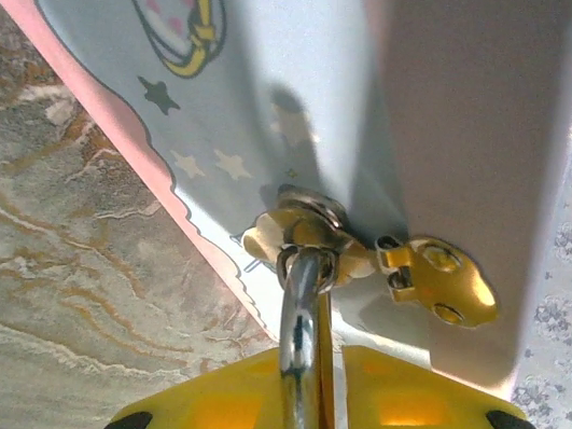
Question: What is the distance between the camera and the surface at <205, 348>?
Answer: Roughly 4.7 in from the viewpoint.

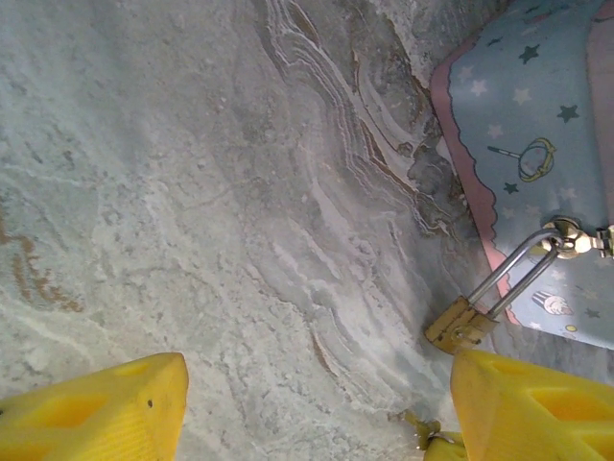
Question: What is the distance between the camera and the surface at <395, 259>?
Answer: Roughly 6.4 in from the viewpoint.

